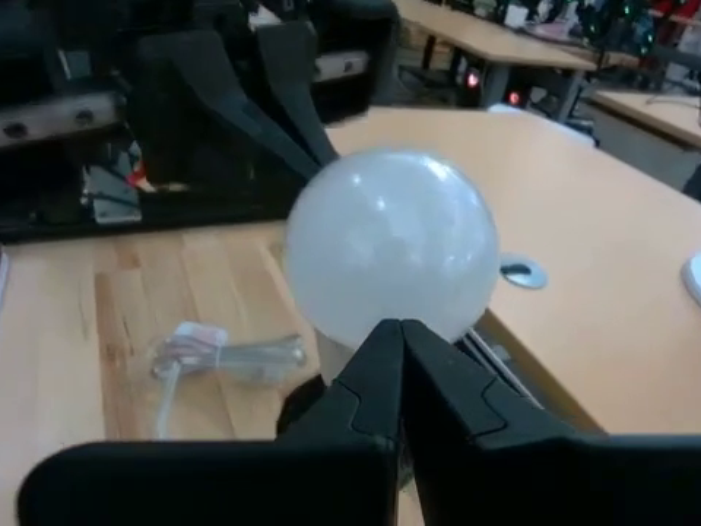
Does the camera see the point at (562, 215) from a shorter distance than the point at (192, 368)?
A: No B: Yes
A
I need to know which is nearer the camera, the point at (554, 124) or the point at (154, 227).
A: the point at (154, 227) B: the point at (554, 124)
A
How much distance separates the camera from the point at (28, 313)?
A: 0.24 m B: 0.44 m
B
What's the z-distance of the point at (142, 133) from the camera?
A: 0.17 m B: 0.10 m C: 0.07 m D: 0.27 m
A
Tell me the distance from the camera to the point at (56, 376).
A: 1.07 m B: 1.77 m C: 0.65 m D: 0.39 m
D
